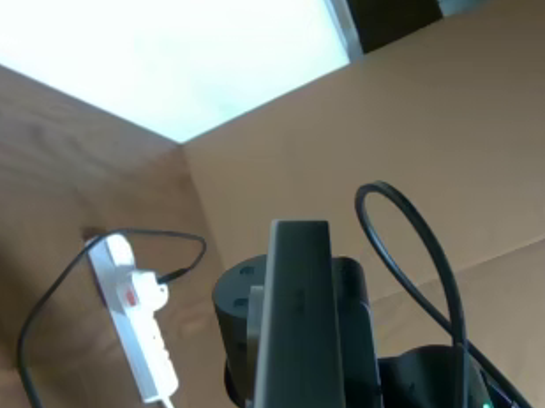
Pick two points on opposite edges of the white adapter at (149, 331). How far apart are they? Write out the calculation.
Physical span ≈ 20.8 cm
Edge pixels: (112, 235), (173, 393)
Span in the image = √((173 - 112)² + (393 - 235)²) = 169 px
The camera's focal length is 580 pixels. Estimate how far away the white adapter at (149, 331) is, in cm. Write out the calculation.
Distance from the camera = focal length · physical span / span in the image = 580 · 20.8 / 169 = 71.4 cm
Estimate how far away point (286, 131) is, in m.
1.067
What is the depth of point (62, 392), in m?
0.558
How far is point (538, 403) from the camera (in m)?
0.973
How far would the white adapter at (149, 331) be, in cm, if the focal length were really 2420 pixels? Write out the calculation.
Distance from the camera = focal length · physical span / span in the image = 2420 · 20.8 / 169 = 297.8 cm
